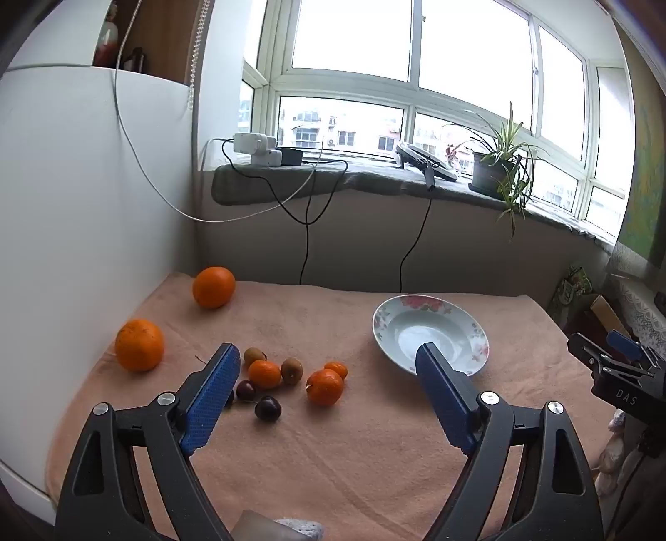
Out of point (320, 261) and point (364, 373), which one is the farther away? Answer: point (320, 261)
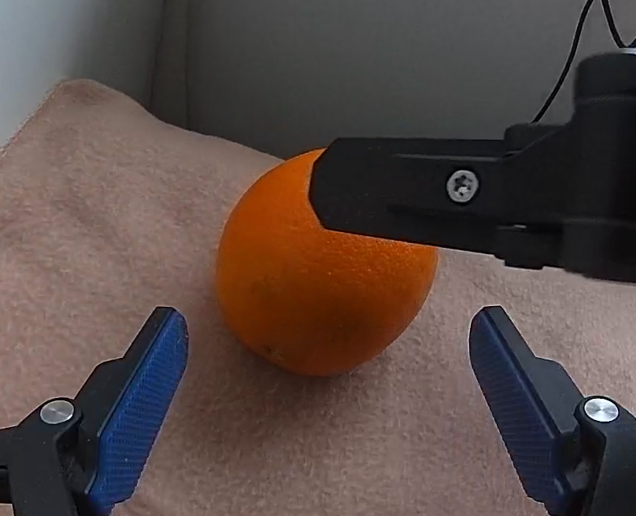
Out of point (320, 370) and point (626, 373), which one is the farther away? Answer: point (626, 373)
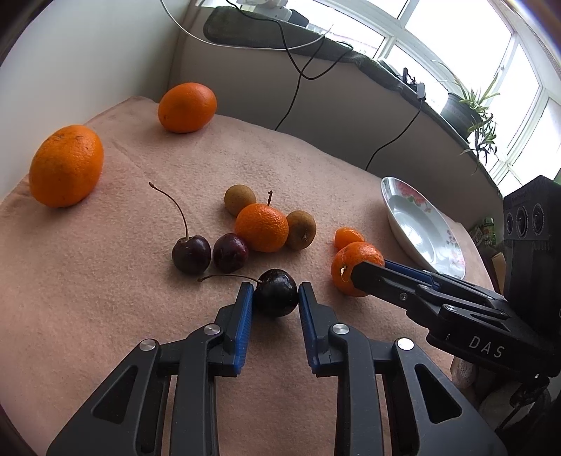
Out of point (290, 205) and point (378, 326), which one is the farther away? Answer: point (290, 205)
